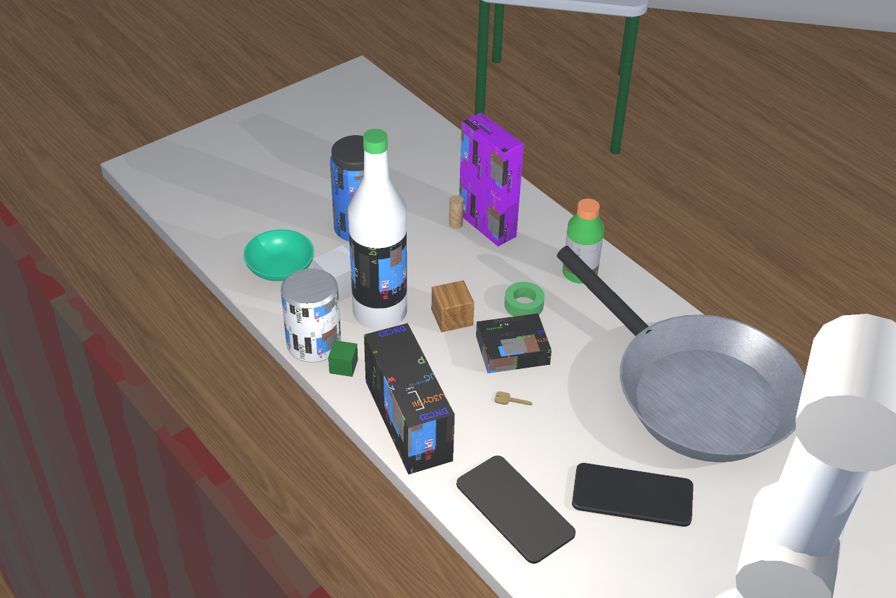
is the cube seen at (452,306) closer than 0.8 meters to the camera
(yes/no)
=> No
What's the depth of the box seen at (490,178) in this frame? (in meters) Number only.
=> 1.75
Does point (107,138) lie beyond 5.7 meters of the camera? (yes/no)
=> No
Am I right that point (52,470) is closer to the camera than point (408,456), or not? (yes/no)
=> Yes
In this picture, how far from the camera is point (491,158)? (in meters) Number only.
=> 1.72
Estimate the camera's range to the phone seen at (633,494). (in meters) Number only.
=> 1.48
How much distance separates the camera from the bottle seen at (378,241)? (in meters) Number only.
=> 1.57
